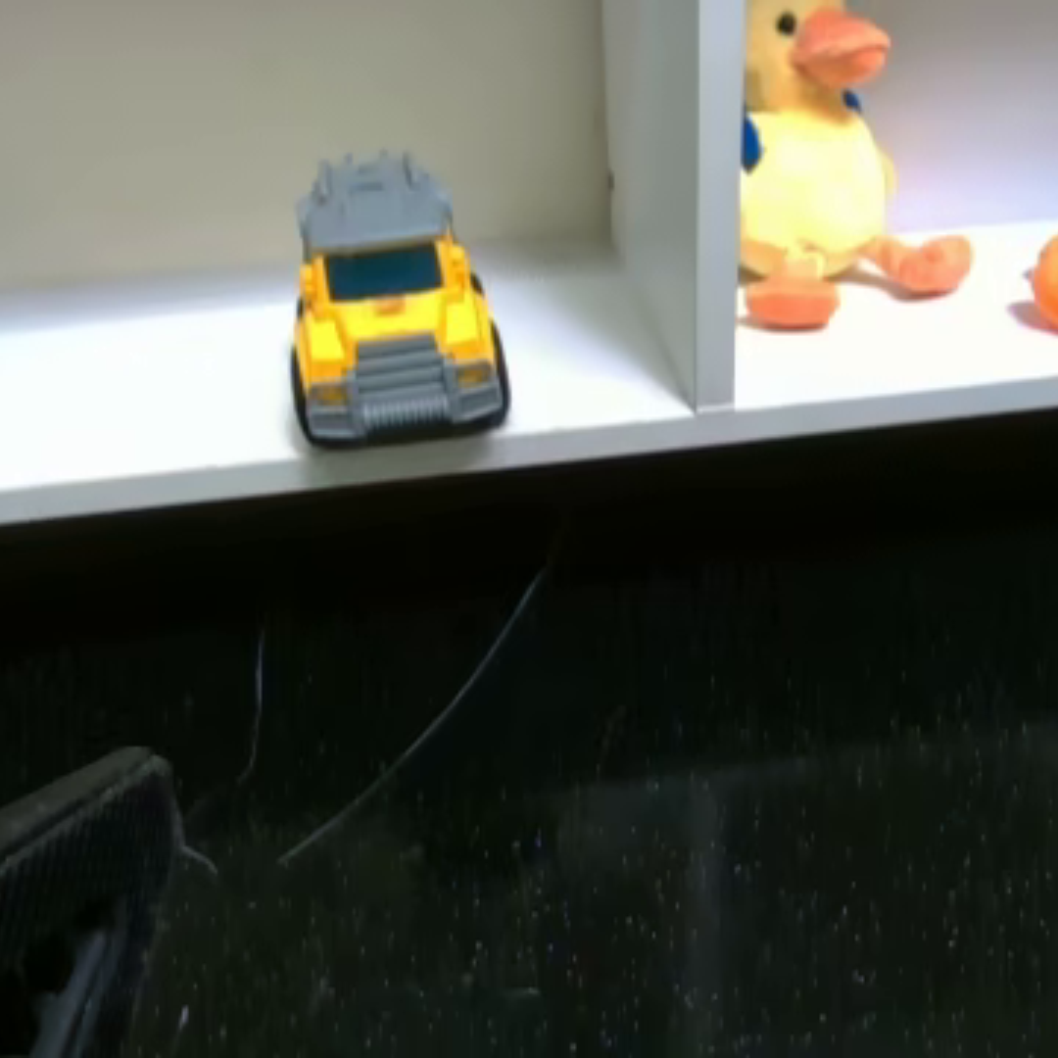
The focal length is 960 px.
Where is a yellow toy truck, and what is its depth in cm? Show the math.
Position in the image: (401, 371)
Endpoints: (296, 310), (480, 285)
Span in pixels = sqrt((480 - 296)^2 + (310 - 285)^2) = 186 px
Physical span: about 5.4 cm
Distance = focal length * physical span / span in pixels = 960 * 5.4 / 186 = 27.9 cm
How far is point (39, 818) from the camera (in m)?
0.082
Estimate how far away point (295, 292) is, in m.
0.411
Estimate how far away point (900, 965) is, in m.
0.244
